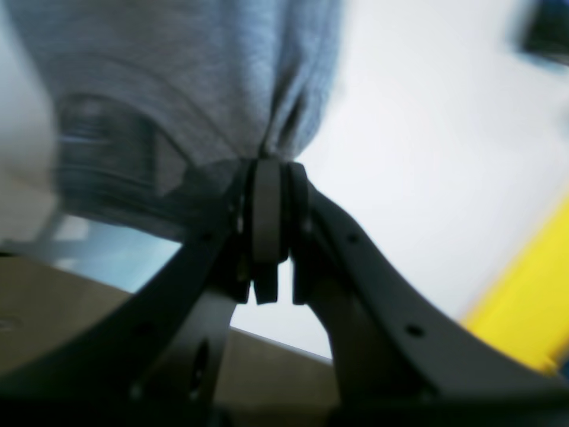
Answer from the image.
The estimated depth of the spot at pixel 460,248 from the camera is 13.0 inches.
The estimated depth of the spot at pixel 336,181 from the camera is 10.2 inches.
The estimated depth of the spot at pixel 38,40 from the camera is 6.3 inches.
